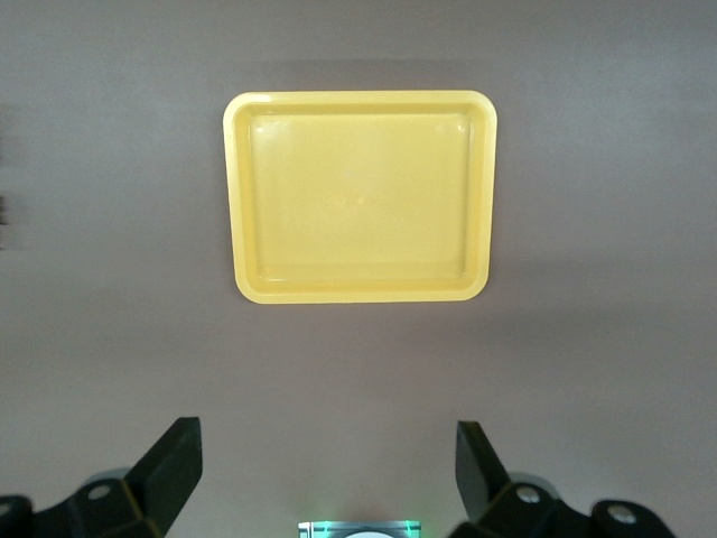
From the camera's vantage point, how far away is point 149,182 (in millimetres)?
569

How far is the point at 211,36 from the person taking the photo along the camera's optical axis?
1.735 ft

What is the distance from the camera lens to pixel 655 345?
0.630 meters

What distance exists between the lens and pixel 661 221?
1.928ft

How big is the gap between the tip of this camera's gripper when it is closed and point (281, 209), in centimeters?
44.9

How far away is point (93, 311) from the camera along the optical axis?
0.608 meters

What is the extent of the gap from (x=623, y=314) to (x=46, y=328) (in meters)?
0.826

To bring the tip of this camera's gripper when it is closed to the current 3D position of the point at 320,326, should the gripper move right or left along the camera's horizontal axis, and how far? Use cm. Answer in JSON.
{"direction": "left", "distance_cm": 4.7}

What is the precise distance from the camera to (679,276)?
60.6 centimetres

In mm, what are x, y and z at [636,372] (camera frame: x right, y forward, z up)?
(410, 640, -152)

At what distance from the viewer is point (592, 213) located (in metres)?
0.584

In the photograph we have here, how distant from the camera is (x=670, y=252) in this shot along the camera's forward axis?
1.962 feet

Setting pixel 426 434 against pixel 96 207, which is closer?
pixel 96 207

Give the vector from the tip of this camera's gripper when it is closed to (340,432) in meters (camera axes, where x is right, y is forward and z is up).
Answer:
(-0.022, 0.493, -0.185)

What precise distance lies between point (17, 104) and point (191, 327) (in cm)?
35.7

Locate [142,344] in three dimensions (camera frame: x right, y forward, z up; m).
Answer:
(-0.315, 0.621, -0.106)

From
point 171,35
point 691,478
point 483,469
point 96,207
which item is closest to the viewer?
point 483,469

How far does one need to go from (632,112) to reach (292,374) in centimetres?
58.0

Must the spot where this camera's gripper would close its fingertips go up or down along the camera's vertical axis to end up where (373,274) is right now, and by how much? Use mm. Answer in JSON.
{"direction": "up", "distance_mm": 55}

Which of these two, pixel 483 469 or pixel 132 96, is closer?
pixel 483 469

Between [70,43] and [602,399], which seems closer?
[70,43]

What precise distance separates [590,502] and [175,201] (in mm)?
783

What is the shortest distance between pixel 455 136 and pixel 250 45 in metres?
0.280

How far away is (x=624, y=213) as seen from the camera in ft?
1.918

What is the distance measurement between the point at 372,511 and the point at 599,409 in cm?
38.9

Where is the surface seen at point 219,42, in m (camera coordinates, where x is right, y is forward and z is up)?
(-0.176, 0.530, 0.282)

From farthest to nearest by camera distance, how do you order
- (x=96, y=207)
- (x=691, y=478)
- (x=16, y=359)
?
(x=691, y=478) → (x=16, y=359) → (x=96, y=207)
